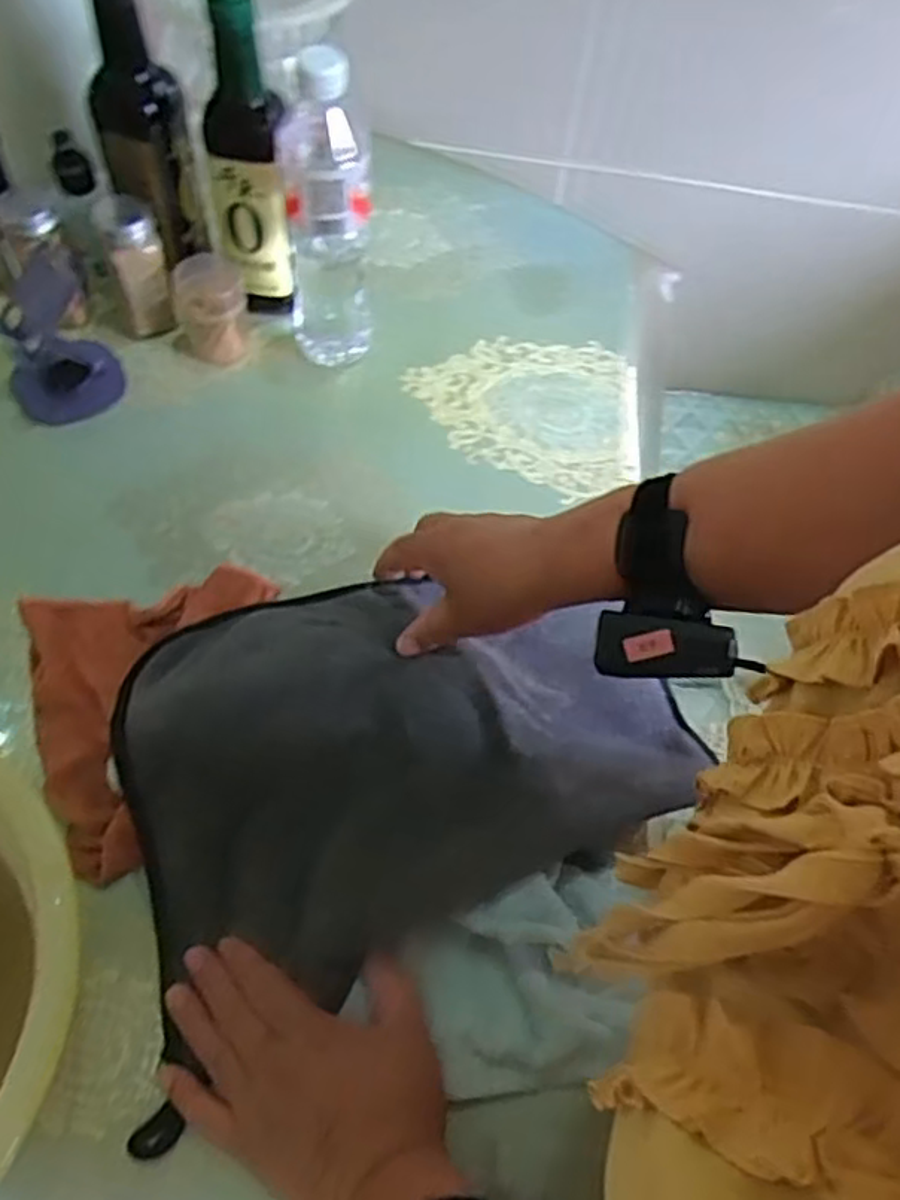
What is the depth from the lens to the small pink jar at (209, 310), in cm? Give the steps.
Opposite edges: (205, 252), (215, 365)
True size across the line of sight ≈ 9.3 cm
Apparent size = √((215 − 205)² + (365 − 252)²) = 113 px
Focal length ≈ 890 px
Distance from the camera = focal length × true size / apparent size = 890 × 9.3 / 113 = 73.2 cm
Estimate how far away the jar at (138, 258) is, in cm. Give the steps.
Opposite edges: (113, 194), (157, 337)
True size across the line of sight ≈ 12.3 cm
Apparent size = √((157 − 113)² + (337 − 194)²) = 150 px
Distance from the camera = focal length × true size / apparent size = 890 × 12.3 / 150 = 73.0 cm
